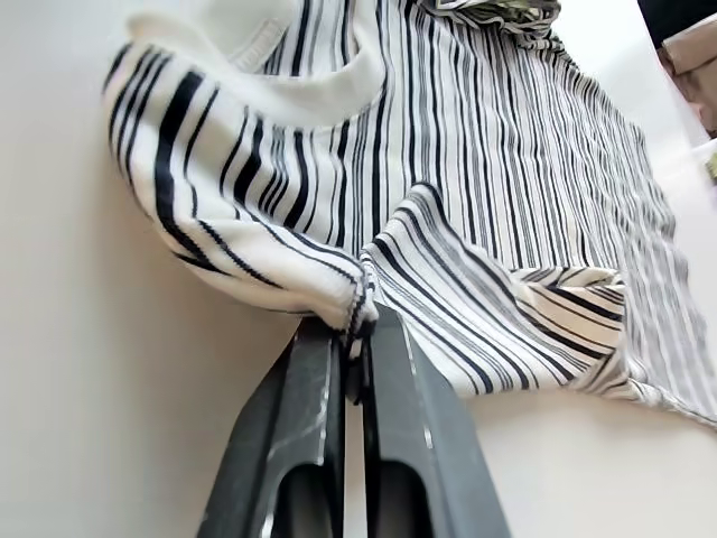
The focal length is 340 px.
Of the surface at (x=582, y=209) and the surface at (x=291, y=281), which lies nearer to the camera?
the surface at (x=291, y=281)
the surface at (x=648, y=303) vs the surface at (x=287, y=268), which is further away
the surface at (x=648, y=303)
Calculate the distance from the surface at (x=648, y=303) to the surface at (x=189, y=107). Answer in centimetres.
33.9 cm
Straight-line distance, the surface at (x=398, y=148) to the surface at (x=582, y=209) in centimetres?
17.9 cm
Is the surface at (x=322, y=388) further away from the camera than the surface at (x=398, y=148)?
nope
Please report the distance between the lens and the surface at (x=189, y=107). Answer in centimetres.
9.0 cm
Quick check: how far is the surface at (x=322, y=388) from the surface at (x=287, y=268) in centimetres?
2.7 cm
